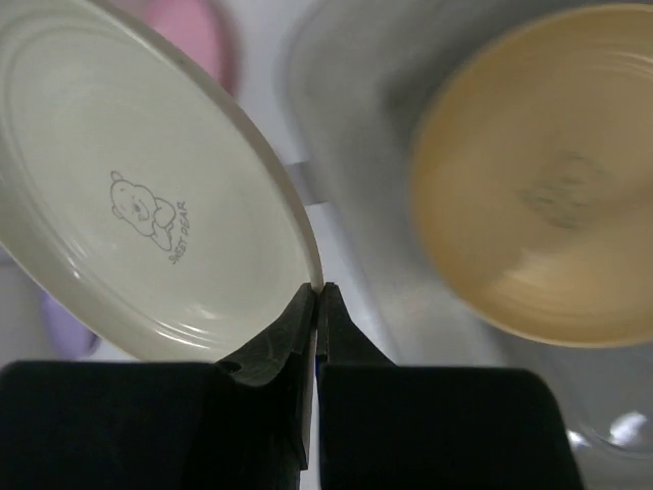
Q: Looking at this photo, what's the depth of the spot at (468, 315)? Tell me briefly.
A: About 31.7 cm from the camera.
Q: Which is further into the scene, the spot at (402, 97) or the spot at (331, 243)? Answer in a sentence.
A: The spot at (331, 243) is further.
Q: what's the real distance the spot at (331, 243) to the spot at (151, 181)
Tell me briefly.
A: Close to 23.6 cm.
